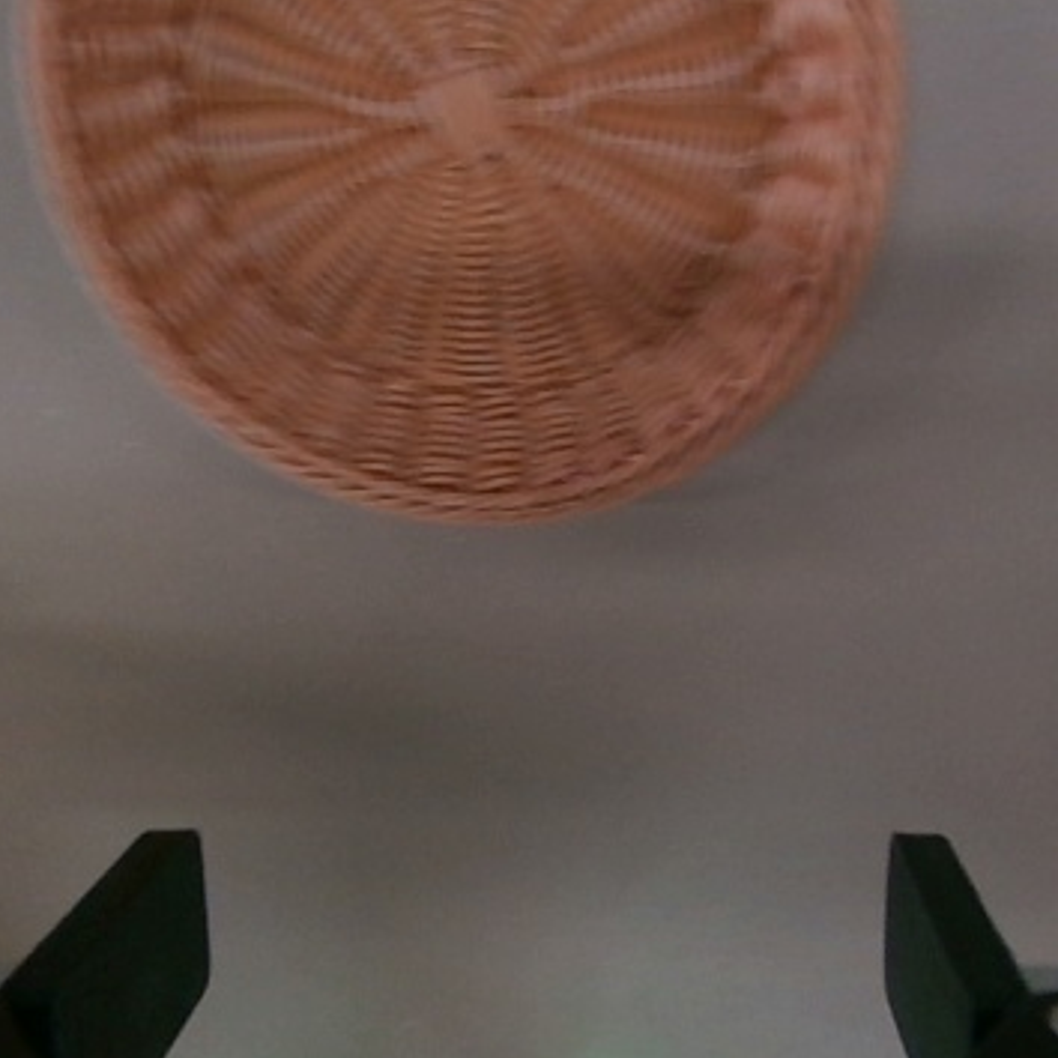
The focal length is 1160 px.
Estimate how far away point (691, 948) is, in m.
0.57
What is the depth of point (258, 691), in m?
0.53
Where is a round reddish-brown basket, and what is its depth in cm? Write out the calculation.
Position in the image: (464, 73)
Endpoints: (37, 132), (898, 132)
Size in the image = 898 - 37 = 861 px
True size: about 29.2 cm
Depth = focal length * true size / size in the image = 1160 * 29.2 / 861 = 39.3 cm
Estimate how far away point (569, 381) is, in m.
0.46
